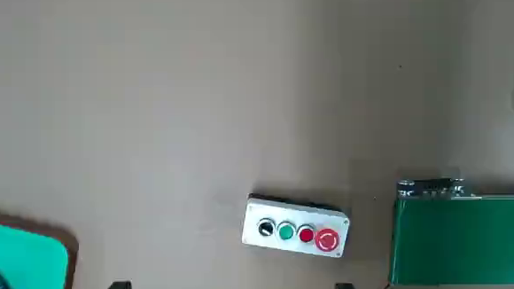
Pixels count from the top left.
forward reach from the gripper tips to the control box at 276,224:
40.2 centimeters.
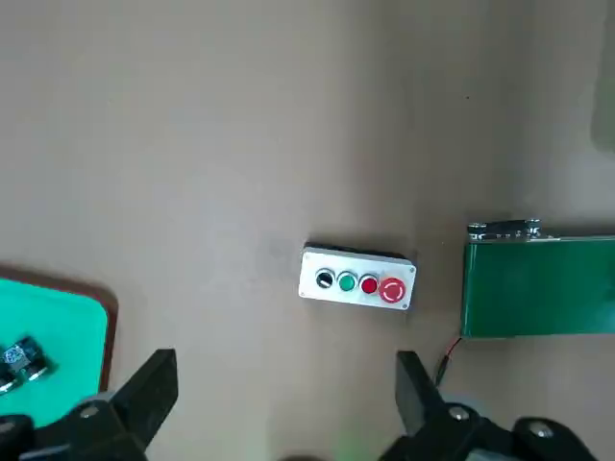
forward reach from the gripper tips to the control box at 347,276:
39.1 centimeters.
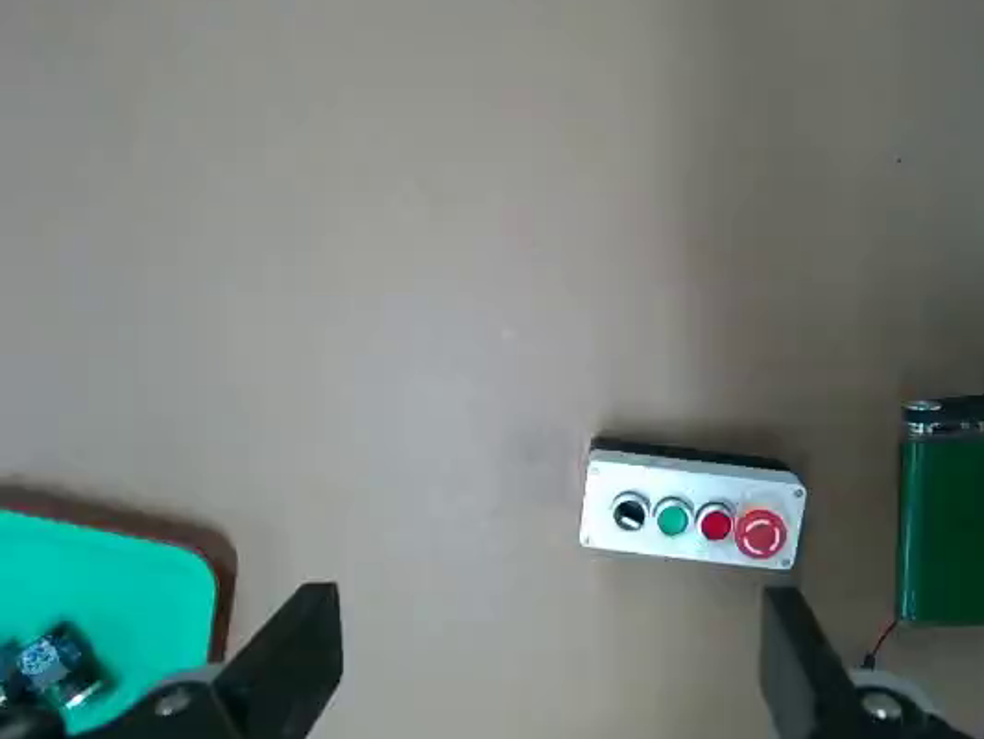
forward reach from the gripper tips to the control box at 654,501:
39.0 centimeters.
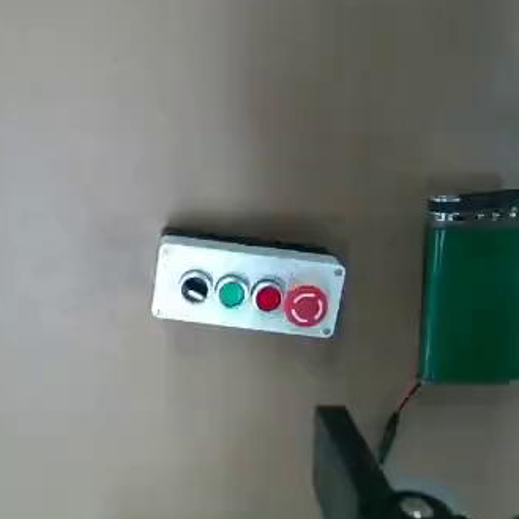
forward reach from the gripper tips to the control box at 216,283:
39.5 centimeters.
